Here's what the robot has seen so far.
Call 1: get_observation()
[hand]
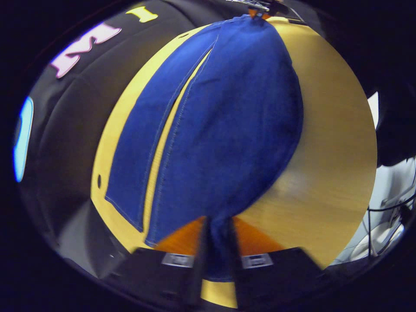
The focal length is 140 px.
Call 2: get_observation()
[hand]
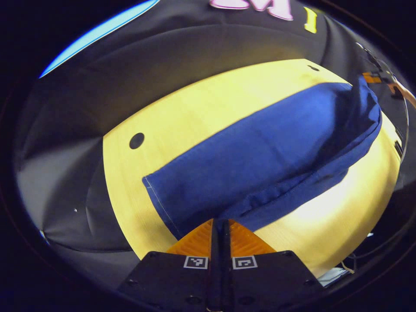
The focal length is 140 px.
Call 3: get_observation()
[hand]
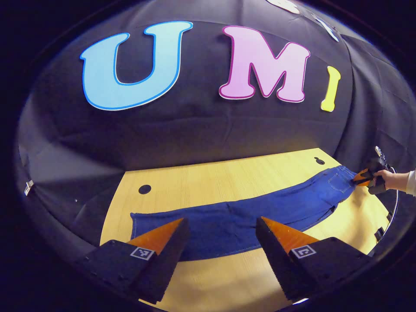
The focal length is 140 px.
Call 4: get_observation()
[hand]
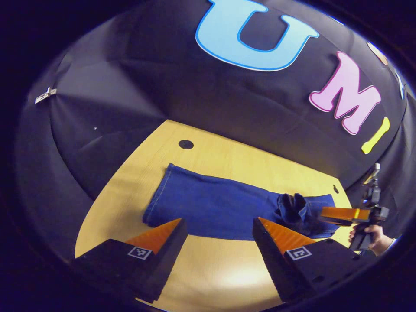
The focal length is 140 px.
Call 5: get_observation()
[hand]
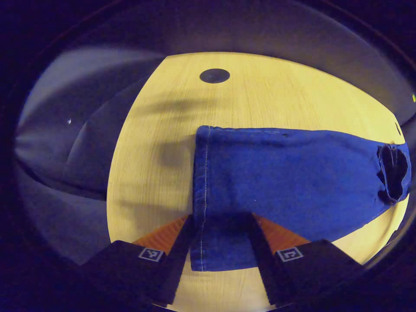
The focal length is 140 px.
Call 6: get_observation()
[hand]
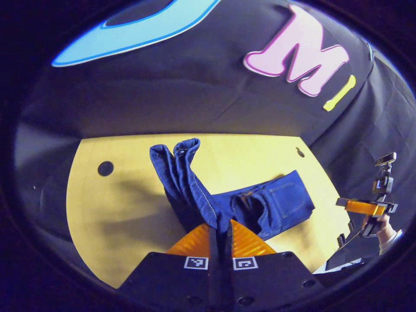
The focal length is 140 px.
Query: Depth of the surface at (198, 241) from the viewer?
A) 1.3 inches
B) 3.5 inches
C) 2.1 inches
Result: B)
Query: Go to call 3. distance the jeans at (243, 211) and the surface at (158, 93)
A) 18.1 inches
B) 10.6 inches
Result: A)
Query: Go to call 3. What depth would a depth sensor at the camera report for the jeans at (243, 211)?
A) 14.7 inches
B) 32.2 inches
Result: A)
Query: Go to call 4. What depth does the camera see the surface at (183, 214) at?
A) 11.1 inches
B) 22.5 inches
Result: A)
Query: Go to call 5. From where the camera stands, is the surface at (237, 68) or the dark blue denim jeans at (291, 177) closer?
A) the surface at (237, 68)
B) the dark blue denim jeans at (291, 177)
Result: B)
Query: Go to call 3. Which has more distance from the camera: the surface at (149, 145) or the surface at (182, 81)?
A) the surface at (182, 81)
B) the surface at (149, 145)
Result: B)
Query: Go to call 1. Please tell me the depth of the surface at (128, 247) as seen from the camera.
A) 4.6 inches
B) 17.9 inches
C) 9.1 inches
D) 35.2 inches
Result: C)
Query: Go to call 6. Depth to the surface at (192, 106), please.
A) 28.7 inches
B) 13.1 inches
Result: B)
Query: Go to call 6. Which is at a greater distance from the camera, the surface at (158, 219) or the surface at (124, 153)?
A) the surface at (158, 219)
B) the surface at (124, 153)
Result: B)
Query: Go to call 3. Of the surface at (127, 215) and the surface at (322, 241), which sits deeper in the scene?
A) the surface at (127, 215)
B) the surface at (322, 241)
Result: A)
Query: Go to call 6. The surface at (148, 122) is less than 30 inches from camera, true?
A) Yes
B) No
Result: A)
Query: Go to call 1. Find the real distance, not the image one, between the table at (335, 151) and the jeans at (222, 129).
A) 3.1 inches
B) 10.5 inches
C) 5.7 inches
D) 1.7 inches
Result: C)
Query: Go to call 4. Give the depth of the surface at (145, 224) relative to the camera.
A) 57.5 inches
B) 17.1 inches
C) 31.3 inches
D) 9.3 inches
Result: D)
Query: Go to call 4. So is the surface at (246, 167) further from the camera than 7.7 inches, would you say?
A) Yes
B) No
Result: A)
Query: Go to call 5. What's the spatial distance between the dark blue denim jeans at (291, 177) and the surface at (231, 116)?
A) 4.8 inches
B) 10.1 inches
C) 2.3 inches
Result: A)
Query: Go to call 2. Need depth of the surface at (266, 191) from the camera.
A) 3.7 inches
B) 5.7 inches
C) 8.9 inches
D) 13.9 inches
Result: C)
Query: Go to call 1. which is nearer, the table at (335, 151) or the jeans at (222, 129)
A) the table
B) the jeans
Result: A)
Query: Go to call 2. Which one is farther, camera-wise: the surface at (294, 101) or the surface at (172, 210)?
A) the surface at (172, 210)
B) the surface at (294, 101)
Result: B)
